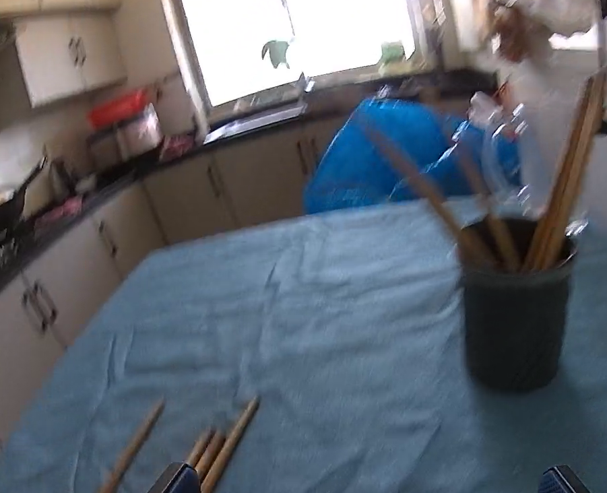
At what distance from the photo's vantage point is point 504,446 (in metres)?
0.206

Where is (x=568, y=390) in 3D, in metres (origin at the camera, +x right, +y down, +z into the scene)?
(0.179, 0.090, 0.226)

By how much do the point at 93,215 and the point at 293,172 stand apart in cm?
75.5

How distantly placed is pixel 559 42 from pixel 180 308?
84.4 cm

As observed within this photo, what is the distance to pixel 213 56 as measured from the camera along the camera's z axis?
2042 millimetres

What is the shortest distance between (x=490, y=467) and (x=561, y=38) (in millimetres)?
827

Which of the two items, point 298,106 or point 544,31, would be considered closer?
point 544,31

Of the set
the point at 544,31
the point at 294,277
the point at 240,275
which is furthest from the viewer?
the point at 544,31

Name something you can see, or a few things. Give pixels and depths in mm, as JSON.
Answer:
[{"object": "cup", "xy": [515, 320], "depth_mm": 212}, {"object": "loose chopsticks", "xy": [221, 455], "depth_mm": 259}]

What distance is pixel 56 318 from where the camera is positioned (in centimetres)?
112.1

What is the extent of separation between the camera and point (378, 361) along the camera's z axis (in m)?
0.310

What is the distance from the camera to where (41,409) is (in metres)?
0.386

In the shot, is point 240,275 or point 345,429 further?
point 240,275

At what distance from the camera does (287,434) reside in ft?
0.877

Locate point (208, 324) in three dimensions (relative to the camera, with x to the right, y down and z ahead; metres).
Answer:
(-0.104, 0.080, 0.436)

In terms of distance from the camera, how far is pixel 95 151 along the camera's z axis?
1.639 metres

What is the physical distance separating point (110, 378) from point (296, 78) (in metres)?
1.676

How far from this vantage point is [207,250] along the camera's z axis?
0.637 m
